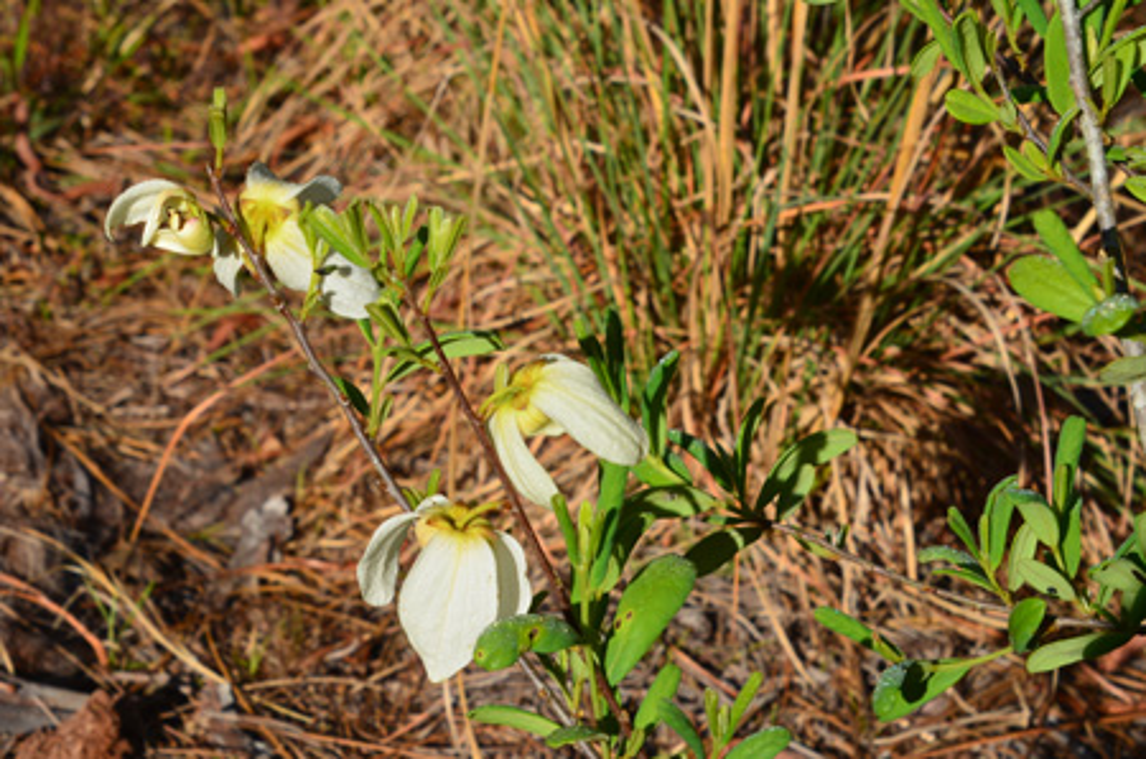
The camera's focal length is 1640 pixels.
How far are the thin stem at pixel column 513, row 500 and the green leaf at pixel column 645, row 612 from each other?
Best guess: 54 millimeters.
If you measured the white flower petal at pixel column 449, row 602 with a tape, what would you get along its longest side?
Around 43 millimeters long.
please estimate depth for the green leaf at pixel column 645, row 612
Depth: 505 millimeters.
